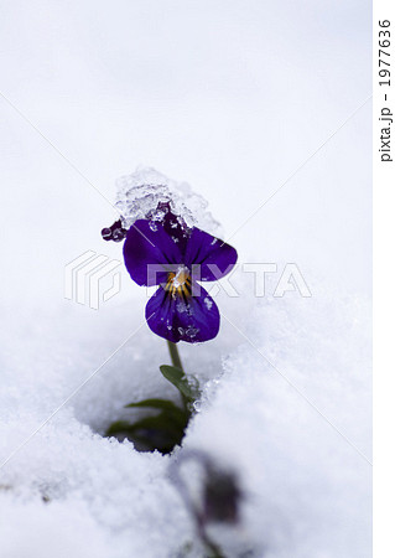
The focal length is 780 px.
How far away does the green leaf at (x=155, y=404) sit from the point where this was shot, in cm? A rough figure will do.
Looks like 24 cm.

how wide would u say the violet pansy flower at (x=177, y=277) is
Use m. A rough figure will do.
It's about 0.04 m across.

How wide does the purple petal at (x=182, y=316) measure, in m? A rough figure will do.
About 0.02 m.

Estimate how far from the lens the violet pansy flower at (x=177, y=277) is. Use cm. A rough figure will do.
The depth is 24 cm.

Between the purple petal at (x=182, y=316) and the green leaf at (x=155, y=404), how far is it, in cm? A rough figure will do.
Roughly 3 cm.

